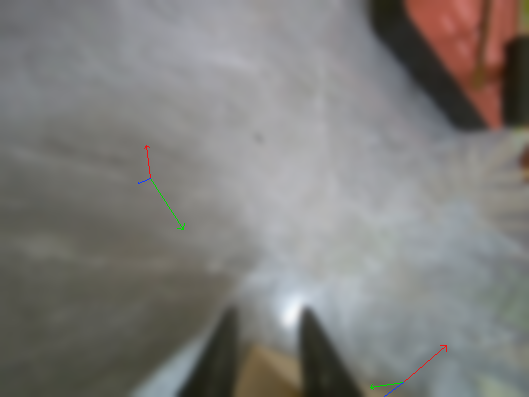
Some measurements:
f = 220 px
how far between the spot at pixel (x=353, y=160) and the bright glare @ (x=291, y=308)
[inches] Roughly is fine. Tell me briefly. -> Around 4 in.
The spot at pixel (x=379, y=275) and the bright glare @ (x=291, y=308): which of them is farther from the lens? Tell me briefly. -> The spot at pixel (x=379, y=275) is the farther one.
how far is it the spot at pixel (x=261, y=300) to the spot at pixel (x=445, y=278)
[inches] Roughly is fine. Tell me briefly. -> Straight line: 8 in.
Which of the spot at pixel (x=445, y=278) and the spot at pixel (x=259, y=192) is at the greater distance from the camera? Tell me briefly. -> The spot at pixel (x=445, y=278), by depth.
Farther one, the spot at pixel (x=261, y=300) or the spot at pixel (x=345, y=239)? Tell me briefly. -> The farther one is the spot at pixel (x=345, y=239).
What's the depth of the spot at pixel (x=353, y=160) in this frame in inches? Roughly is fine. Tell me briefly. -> About 7 in.
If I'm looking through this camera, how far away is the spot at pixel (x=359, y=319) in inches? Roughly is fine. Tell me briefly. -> Maybe 6 in.
